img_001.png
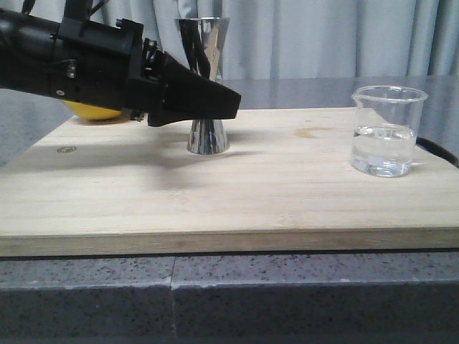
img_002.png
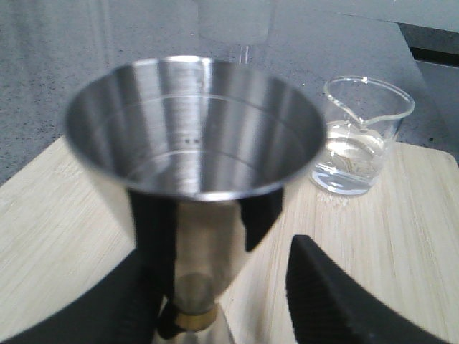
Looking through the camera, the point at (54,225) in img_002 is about one hundred eighty-eight millimetres away.
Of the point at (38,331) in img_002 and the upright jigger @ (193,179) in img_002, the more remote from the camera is the upright jigger @ (193,179) in img_002.
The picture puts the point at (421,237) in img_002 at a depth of two hundred three millimetres.
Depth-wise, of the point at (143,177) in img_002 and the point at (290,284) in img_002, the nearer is the point at (143,177) in img_002.
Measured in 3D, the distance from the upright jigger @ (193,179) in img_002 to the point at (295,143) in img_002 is thirty-three millimetres.
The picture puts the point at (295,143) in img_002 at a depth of seventy-seven millimetres.
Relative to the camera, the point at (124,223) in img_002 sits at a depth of sixty-two millimetres.
